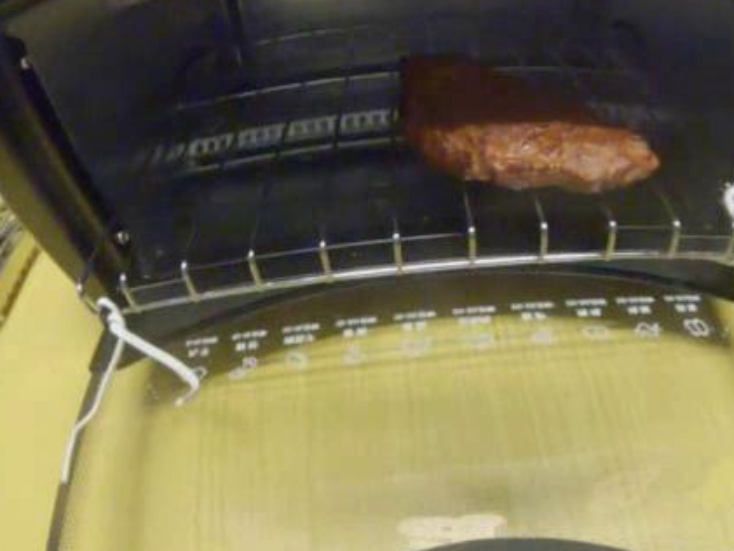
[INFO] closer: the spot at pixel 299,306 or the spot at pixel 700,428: spot at pixel 700,428
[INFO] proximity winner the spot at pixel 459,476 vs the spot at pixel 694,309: spot at pixel 459,476
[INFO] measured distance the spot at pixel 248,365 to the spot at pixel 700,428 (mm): 175
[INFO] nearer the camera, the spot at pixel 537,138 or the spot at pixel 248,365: spot at pixel 537,138
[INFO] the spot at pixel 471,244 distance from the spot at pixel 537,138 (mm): 50
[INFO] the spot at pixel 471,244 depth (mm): 196
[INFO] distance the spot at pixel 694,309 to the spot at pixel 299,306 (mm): 168
